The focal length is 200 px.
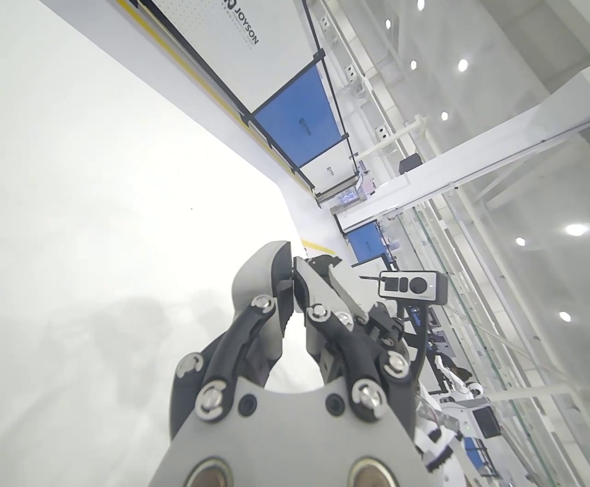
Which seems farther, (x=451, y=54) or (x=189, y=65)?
(x=451, y=54)

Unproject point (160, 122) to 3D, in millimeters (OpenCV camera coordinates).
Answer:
(-190, -183, 306)

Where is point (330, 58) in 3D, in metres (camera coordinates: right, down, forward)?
(0.776, -3.364, 3.704)

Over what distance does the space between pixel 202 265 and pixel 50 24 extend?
0.293 meters

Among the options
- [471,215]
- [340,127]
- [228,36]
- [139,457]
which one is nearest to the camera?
[139,457]

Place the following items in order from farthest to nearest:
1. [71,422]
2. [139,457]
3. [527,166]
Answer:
[527,166] > [139,457] > [71,422]

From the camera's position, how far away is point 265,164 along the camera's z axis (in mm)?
1794

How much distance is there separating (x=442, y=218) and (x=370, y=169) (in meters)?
1.672

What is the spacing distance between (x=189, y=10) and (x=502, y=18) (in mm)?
3548

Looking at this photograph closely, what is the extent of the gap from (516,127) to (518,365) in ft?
12.605

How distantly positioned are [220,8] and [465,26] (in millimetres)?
3438

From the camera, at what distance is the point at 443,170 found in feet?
8.656

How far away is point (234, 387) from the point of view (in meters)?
0.065

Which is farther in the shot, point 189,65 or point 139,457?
point 189,65

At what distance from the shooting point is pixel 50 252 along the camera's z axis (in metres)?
0.153

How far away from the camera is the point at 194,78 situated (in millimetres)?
1297

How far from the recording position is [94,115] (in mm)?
221

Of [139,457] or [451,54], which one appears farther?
[451,54]

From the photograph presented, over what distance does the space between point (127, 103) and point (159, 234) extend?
0.593 ft

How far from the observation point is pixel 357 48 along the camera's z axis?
13.103ft

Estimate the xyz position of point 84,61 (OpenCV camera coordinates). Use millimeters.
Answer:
(-229, -207, 232)

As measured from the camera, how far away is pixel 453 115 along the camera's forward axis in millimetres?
3256

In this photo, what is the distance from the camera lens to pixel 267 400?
6.1 cm
